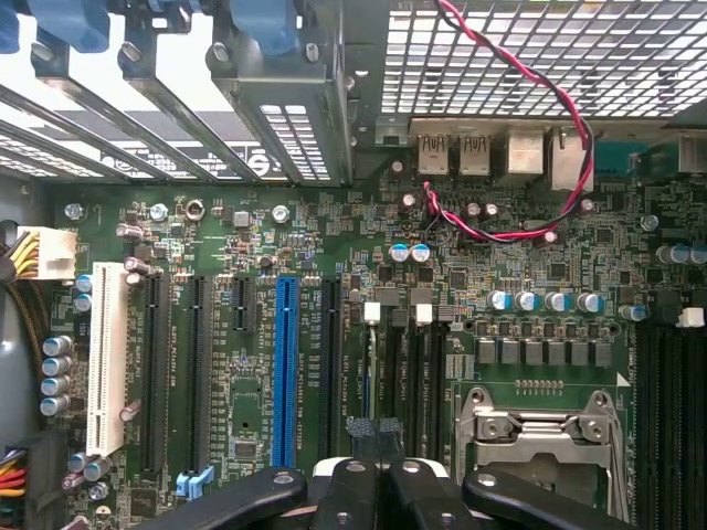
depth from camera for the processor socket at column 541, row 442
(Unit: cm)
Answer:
about 19.2cm
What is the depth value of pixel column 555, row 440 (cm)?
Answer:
about 19.2cm
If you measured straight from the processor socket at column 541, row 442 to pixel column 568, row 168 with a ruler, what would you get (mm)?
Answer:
about 119mm
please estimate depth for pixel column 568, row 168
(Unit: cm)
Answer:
about 17.4cm
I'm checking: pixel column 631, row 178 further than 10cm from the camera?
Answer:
yes
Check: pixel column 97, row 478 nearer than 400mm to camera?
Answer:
yes
